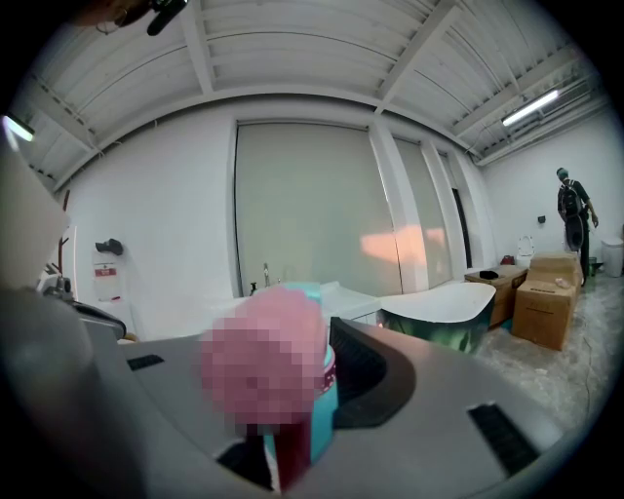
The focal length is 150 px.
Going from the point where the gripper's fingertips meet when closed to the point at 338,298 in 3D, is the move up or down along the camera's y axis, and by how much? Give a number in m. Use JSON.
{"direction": "down", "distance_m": 0.255}

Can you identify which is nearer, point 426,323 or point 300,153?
point 426,323

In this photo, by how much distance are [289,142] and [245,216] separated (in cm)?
92.4

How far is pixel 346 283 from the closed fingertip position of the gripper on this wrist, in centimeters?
123.6

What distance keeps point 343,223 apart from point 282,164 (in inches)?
32.57

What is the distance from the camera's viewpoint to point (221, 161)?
1.01 m

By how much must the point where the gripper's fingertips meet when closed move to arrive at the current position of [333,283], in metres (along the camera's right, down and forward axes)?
(0.173, 0.230, 0.988)

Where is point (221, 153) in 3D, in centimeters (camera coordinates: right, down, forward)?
(-77.3, -79.4, 101.7)

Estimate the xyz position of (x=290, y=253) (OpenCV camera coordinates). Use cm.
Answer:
(-18.3, 6.4, 119.9)

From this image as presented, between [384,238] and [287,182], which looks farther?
[384,238]

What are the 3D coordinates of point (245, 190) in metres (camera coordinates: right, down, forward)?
(-0.593, -0.493, 1.190)

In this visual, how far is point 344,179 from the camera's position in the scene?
4.690 feet

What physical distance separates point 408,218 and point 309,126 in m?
1.52

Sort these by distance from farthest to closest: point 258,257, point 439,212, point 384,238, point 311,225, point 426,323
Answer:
point 439,212 → point 384,238 → point 311,225 → point 258,257 → point 426,323

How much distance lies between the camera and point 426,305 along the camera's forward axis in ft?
2.73

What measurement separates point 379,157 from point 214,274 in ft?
6.78

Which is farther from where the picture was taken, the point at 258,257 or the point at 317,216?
the point at 317,216

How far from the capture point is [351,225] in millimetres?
1366

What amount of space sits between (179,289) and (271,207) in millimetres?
973

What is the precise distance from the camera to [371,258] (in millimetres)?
1365

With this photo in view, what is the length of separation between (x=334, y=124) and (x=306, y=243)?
154.9cm

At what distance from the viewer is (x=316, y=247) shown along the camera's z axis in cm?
125.7

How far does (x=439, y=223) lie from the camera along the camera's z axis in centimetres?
170.5

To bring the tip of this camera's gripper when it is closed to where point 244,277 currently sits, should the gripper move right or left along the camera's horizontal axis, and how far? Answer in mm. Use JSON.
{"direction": "left", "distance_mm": 531}

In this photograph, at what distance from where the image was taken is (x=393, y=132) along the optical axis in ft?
5.55

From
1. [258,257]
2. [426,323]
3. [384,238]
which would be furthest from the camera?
[384,238]

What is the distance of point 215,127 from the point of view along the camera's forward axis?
3.382 feet
